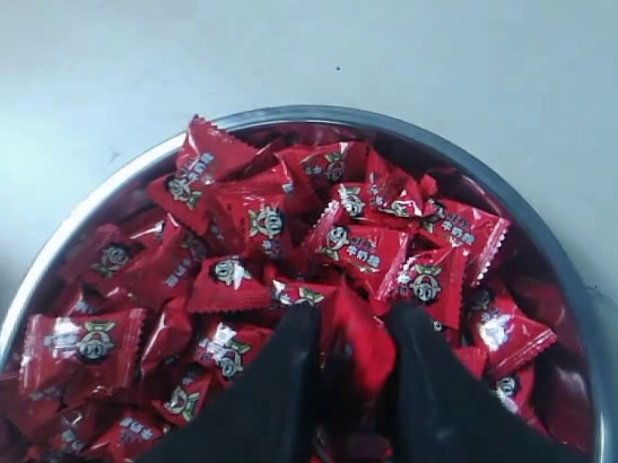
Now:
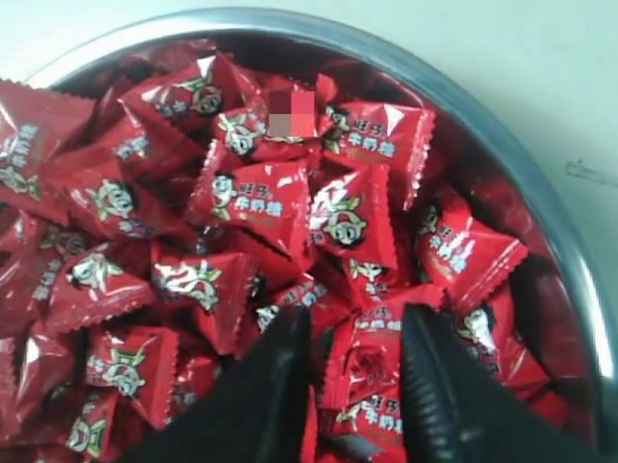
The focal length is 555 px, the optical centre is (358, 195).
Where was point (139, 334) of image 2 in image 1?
[250, 330]
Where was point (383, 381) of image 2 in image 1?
hidden
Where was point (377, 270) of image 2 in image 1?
[439, 327]
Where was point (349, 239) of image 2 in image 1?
[426, 298]
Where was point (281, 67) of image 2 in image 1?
[399, 162]
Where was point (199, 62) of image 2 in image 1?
[341, 143]
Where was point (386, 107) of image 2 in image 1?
[473, 210]
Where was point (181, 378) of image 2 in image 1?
hidden
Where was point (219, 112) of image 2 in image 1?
[340, 182]
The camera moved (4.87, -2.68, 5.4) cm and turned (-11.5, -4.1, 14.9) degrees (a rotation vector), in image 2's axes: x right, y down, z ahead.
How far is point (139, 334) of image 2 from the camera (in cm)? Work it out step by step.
Match in image 1: (250, 330)
Lens distortion: small
Corrected for the turn = (250, 330) rotated by (11.5, 4.1, -14.9) degrees = (316, 234)
Parallax in x = 316 - 139 = 177 px
Pixels from centre = 316 - 358 = -42 px
Depth = (focal length × move right - pixels from centre × move ahead) / parallax = (555 × 4.87 - (-42) × 5.4) / 177 = (2702.85 - (-226.8)) / 177 = 2929.65 / 177 = 16.6 cm
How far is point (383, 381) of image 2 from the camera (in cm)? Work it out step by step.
Match in image 1: hidden, so can't triangulate
Depth ≈ 15.8 cm
